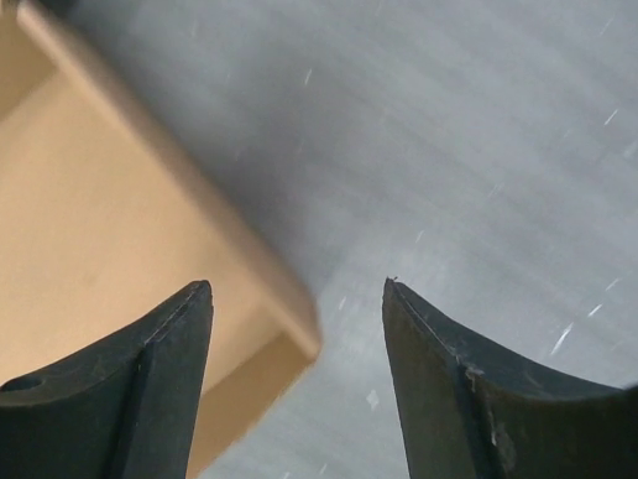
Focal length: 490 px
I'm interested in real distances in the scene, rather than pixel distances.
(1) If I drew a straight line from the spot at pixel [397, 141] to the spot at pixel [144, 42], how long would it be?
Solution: 5.4 in
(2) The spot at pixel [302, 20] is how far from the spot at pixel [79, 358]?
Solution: 8.0 in
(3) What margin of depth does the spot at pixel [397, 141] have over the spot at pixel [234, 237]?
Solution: 1.3 in
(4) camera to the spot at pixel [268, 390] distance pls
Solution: 8.8 in
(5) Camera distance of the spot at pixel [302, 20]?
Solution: 9.4 in
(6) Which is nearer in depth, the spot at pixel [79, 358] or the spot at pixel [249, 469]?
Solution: the spot at pixel [79, 358]
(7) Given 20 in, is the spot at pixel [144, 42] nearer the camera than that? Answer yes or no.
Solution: yes
